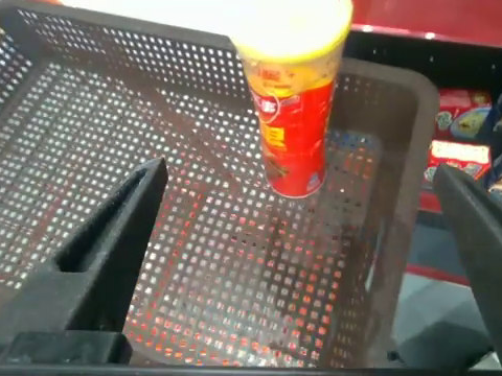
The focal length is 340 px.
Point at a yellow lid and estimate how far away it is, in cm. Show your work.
Pixel: (290, 30)
Endpoints: (231, 31), (347, 31)
Span in the image = 347 - 231 = 116 px
Real span ≈ 6.2 cm
Depth = focal length * real span / span in the image = 340 * 6.2 / 116 = 18.2 cm
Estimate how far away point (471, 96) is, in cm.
55.6
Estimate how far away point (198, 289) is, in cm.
34.6
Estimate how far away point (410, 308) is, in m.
0.954
